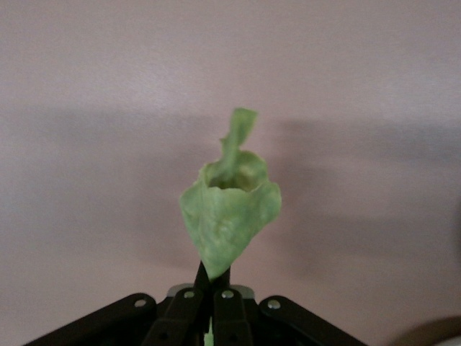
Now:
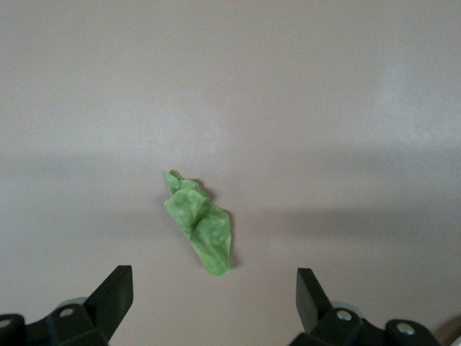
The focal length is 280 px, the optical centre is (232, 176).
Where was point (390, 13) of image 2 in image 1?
out of view
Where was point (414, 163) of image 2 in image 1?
[395, 102]
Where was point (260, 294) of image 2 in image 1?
[171, 271]
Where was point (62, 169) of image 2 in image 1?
out of view
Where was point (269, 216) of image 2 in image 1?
[182, 169]
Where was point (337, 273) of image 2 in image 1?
[271, 253]
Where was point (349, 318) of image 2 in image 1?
on the gripper
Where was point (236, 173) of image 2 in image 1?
[139, 105]
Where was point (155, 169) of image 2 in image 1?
[33, 94]
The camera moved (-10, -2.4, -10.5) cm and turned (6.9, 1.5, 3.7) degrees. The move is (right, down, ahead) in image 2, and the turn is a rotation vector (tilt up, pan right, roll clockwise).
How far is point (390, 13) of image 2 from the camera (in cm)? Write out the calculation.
In image 1: out of view, so can't triangulate
Depth ≈ 32.5 cm
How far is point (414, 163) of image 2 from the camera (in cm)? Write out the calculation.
In image 1: (395, 102)
Lens distortion: small
Corrected for the turn = (395, 102) rotated by (-6.9, -1.5, -3.7) degrees = (377, 128)
Parallax in x = 377 − 414 = -37 px
Pixels from centre = 377 − 232 = 145 px
Depth = (focal length × move right − pixels from centre × move ahead) / parallax = (280 × (-10) − 145 × (-10.5)) / (-37) = (-2800 − (-1522.5)) / (-37) = -1277.5 / (-37) = 34.5 cm
